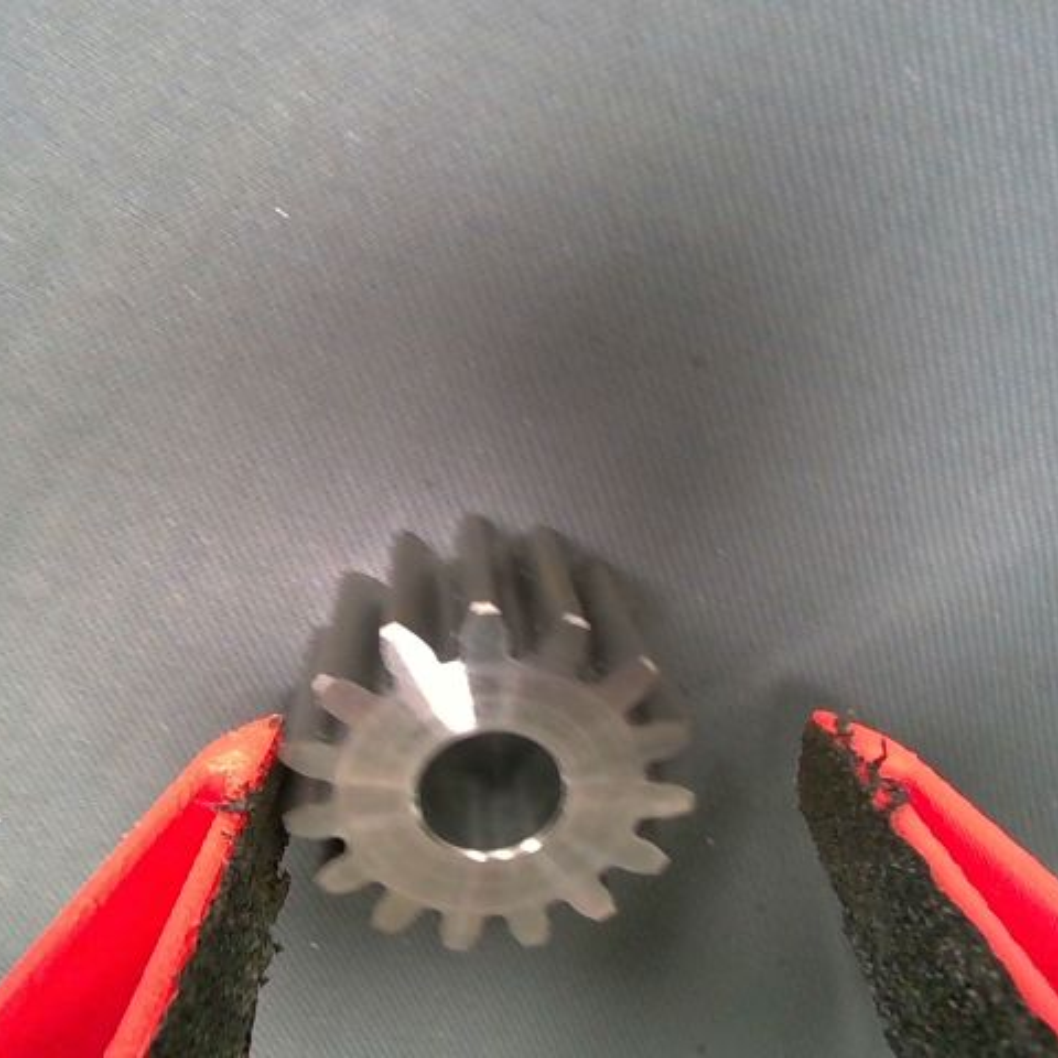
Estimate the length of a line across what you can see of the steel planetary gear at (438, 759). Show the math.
Physical size ≈ 3.9 cm
Edge pixels: (292, 832), (646, 657)
Apparent size = sqrt((646 - 292)^2 + (832 - 657)^2) = 395 px
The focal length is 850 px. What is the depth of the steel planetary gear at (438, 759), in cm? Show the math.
Distance = focal length * physical size / apparent size = 850 * 3.9 / 395 = 8.4 cm
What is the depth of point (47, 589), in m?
0.101
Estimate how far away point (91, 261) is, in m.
0.088
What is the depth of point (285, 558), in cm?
10.2
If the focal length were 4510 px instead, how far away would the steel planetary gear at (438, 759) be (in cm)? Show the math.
Distance = focal length * physical size / apparent size = 4510 * 3.9 / 395 = 44.5 cm
